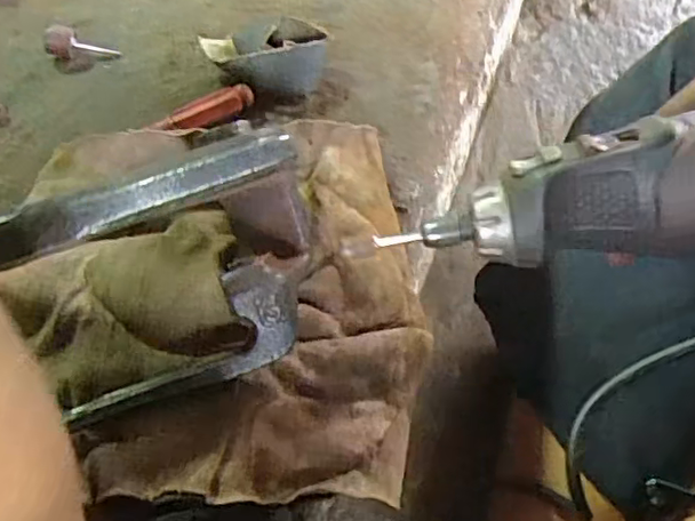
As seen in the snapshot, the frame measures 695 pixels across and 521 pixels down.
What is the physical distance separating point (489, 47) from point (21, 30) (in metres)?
0.25

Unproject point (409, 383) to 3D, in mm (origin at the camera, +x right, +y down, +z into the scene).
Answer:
(23, 45, 249)

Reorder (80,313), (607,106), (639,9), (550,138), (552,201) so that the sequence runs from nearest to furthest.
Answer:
1. (552,201)
2. (80,313)
3. (607,106)
4. (550,138)
5. (639,9)

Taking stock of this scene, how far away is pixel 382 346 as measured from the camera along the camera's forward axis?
0.25 m

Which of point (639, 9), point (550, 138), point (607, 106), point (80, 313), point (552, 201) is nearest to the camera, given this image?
point (552, 201)

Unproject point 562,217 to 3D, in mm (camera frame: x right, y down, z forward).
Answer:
(70, -14, 220)

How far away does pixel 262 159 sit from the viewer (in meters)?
0.20

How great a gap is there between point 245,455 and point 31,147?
0.18 meters

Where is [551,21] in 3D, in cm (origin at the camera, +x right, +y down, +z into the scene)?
(21.9, -25.7, 73.2)

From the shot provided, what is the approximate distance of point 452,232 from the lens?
232mm

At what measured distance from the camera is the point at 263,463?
0.727ft

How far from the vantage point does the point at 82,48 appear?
0.34m

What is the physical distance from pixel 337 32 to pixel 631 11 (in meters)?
0.52

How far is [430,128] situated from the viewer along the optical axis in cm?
32.9

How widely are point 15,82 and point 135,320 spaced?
0.558 ft

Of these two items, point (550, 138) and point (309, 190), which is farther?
point (550, 138)

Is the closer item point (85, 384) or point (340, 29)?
point (85, 384)

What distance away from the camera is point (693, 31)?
1.298 feet

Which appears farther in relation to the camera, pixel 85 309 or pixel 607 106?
pixel 607 106

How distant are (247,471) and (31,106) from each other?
21.6cm

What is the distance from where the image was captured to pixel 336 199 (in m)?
0.28

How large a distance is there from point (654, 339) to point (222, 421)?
0.716 ft

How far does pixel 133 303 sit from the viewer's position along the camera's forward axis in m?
0.24
